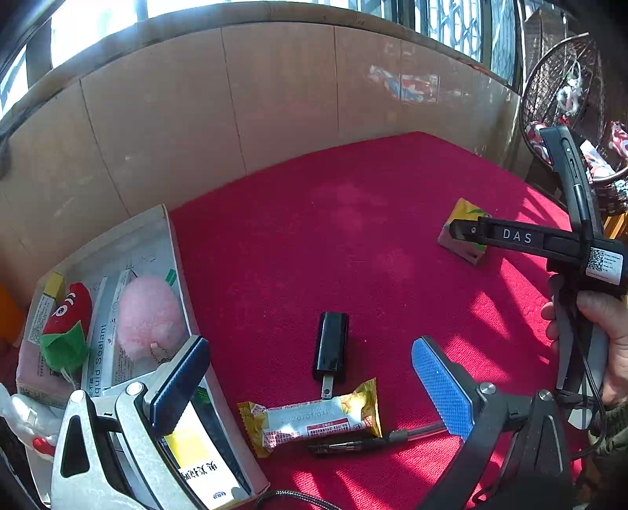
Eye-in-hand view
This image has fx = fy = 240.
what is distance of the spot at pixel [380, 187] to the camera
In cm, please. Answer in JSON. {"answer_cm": 31.2}
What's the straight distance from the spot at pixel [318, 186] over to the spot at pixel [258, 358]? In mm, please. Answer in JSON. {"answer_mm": 237}
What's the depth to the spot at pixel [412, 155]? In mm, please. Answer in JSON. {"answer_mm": 390}
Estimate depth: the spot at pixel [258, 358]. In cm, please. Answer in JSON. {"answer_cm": 16.7}
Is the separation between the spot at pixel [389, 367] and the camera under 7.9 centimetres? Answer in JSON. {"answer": false}
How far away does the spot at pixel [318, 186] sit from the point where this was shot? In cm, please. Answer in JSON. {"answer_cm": 31.8}
